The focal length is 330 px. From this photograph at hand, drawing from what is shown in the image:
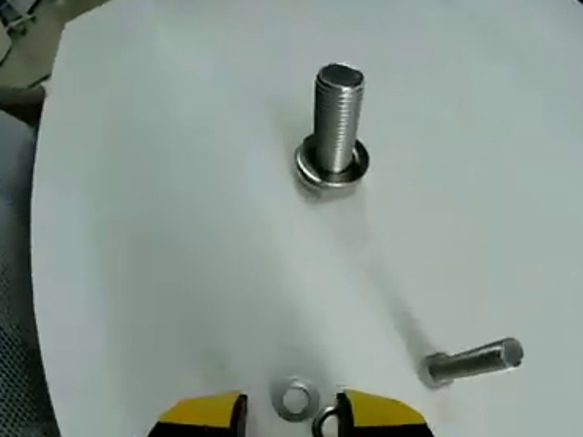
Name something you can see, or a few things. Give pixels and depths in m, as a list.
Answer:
- washers [296, 398]: 0.124 m
- bench [175, 201]: 0.173 m
- threaded stud [335, 123]: 0.135 m

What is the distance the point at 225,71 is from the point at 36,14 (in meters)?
4.116

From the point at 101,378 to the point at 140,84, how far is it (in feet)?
0.705

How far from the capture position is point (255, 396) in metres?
0.124

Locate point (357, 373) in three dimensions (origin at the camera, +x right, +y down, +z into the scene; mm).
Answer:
(29, 65, 129)

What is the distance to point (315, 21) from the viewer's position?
0.892 ft

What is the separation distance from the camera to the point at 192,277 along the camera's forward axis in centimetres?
15.1

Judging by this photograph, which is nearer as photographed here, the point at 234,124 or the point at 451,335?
the point at 451,335

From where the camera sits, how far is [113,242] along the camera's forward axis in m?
0.162

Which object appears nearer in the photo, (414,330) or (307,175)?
(414,330)

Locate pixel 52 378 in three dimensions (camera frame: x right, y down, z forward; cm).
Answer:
(-12.2, 7.9, 12.3)

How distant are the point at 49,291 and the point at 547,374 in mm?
275

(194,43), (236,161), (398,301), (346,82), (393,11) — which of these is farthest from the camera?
(393,11)

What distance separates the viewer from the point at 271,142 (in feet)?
0.632

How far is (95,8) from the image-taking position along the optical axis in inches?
13.95

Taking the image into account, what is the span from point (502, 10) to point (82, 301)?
1.888 feet

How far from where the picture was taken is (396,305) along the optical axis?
143mm

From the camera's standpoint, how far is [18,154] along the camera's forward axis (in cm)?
21.4
